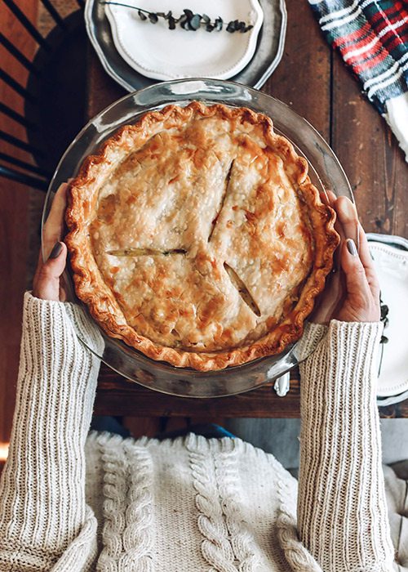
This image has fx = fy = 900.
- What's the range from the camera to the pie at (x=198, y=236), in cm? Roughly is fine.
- About 80 cm.
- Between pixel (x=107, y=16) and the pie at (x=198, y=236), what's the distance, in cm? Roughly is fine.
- Estimated: 24 cm.
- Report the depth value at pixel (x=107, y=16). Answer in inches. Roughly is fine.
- 34 in, roughly.
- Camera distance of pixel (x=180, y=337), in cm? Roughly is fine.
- Roughly 80 cm.
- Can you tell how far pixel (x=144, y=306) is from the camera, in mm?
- That's 799 mm.
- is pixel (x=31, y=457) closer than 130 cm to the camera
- yes
